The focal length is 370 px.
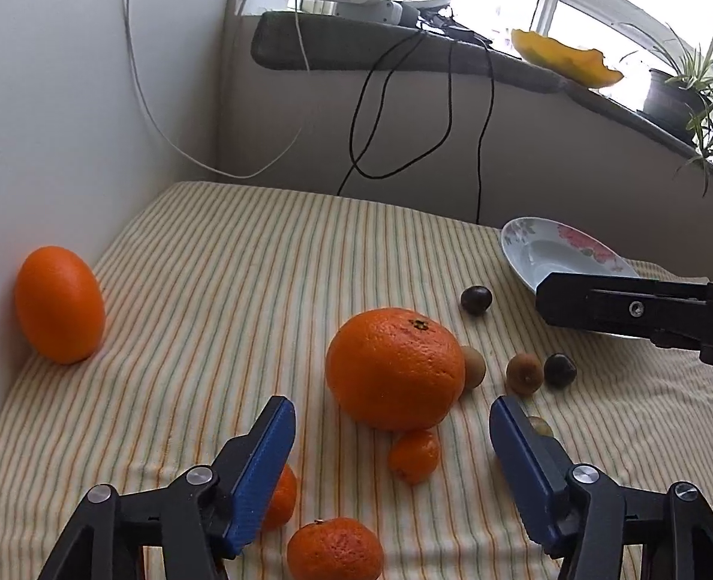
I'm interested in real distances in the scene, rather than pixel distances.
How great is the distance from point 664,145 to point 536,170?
25.9 cm

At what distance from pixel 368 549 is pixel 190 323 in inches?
7.10

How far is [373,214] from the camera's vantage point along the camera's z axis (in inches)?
14.49

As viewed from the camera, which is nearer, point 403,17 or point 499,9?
point 403,17

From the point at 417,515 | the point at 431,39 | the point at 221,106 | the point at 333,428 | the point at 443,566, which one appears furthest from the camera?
the point at 221,106

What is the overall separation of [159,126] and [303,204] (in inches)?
7.28

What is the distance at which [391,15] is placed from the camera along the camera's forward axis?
1.317ft

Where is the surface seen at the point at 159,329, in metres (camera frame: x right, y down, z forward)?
(-0.133, 0.025, 0.223)

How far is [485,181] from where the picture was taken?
510 mm

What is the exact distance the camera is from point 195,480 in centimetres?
7.2

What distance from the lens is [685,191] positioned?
1.529ft

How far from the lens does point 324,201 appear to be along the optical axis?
37.6 centimetres

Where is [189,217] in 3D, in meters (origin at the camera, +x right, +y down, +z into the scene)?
(-0.161, -0.070, 0.324)

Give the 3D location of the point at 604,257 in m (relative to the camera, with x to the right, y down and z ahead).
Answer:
(0.273, -0.039, 0.342)

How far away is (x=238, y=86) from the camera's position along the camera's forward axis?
43.9 cm

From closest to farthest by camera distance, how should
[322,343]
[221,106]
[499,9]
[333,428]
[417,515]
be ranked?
[417,515] < [333,428] < [322,343] < [221,106] < [499,9]

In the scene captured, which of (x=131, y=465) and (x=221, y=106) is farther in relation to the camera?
(x=221, y=106)

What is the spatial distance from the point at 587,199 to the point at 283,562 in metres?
0.625

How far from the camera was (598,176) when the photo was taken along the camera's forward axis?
1.579 ft

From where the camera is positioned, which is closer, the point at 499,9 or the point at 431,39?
the point at 431,39

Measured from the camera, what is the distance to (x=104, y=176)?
0.254 m

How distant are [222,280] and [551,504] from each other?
255 millimetres

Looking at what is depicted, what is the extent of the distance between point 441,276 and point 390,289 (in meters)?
0.053
